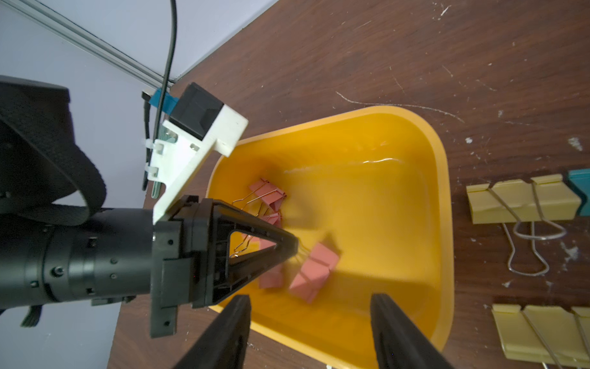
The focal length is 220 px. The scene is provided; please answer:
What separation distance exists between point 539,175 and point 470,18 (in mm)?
153

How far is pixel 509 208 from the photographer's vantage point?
13.4 cm

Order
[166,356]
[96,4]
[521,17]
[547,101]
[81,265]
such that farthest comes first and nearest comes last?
[96,4]
[166,356]
[521,17]
[547,101]
[81,265]

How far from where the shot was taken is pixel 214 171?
27.0cm

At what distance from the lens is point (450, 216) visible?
11.9 centimetres

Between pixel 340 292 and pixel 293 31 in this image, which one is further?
pixel 293 31

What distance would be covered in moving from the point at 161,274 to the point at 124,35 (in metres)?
0.66

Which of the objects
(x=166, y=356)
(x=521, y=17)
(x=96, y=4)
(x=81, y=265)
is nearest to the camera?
(x=81, y=265)

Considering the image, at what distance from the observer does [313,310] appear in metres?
0.20

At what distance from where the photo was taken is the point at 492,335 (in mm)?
142

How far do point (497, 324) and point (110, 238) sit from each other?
0.25m

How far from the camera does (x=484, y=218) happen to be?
15.1cm

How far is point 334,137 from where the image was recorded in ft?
0.65

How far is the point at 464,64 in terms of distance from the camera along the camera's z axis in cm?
19.6

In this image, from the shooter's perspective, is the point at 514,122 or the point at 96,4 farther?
the point at 96,4

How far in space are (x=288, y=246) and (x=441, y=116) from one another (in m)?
0.18

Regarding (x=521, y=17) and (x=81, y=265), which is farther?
(x=521, y=17)

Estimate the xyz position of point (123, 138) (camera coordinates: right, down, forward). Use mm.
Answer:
(-458, -115, 588)

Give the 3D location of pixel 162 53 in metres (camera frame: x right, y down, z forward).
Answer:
(-0.350, -0.324, 0.580)

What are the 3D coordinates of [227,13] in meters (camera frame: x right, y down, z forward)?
(-0.141, -0.338, 0.460)

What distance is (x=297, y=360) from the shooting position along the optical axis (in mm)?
217

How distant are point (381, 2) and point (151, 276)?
0.36m

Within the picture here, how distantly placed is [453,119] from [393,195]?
0.266ft
